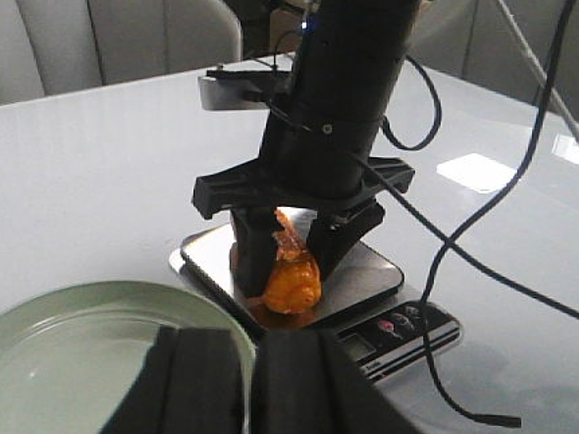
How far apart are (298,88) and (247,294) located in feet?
0.479

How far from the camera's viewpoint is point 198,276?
1.658ft

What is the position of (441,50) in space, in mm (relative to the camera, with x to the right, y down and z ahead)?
(254, -280, 1132)

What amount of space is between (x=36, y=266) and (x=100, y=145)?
24.5 cm

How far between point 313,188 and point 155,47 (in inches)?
36.28

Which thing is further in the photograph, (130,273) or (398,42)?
(130,273)

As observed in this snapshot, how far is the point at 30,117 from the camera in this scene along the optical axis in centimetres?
81.3

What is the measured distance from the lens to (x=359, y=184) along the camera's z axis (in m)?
0.416

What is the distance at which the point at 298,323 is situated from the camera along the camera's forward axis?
45.2cm

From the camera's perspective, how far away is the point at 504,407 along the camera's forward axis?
454 mm

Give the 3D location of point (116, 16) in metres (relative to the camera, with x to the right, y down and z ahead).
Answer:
(-0.317, -0.366, 1.196)

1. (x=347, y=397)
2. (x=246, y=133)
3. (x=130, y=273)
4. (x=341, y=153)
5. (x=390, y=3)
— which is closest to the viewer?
(x=347, y=397)

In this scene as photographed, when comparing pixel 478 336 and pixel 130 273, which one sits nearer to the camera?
pixel 478 336

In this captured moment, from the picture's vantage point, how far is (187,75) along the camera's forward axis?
981 millimetres

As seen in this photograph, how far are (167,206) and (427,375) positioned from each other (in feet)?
1.010

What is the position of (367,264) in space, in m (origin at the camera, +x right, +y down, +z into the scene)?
(0.061, 0.037, 0.520)

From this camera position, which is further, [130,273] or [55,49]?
[55,49]

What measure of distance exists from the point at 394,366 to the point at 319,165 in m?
0.150

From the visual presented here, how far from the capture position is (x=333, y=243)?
462 mm

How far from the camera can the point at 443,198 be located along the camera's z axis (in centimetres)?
70.4

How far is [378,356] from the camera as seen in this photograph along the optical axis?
1.479 ft

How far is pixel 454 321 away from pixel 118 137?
1.547ft

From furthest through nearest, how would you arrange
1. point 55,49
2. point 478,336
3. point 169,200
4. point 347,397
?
1. point 55,49
2. point 169,200
3. point 478,336
4. point 347,397
